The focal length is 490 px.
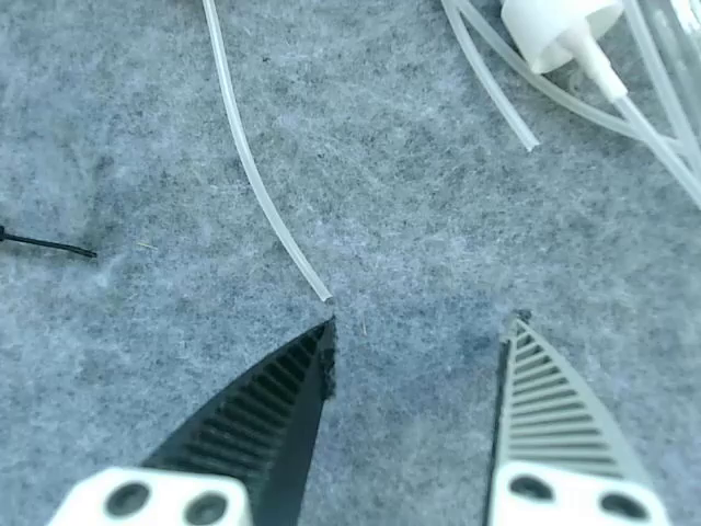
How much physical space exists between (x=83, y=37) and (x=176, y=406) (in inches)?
4.42

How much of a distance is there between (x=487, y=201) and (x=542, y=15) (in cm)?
4.4

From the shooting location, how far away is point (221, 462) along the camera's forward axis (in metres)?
0.082

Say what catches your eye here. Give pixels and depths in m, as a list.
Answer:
- tube [260, 189]: 0.139 m

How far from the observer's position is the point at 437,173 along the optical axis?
13.2 cm

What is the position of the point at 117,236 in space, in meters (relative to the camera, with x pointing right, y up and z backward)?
(-0.068, 0.008, -0.144)

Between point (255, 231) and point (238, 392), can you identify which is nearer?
point (238, 392)

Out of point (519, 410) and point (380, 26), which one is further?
point (380, 26)

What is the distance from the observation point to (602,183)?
126mm

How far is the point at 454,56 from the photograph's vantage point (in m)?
0.132

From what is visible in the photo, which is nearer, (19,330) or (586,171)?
(586,171)

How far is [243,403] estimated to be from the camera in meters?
0.096

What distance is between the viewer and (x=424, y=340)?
0.430ft

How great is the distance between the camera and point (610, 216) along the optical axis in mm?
125

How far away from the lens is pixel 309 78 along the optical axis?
138 millimetres

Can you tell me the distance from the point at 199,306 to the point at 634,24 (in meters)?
0.137

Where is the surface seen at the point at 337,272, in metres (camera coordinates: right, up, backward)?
(-0.003, -0.003, -0.135)

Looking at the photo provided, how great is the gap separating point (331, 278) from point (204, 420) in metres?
0.055
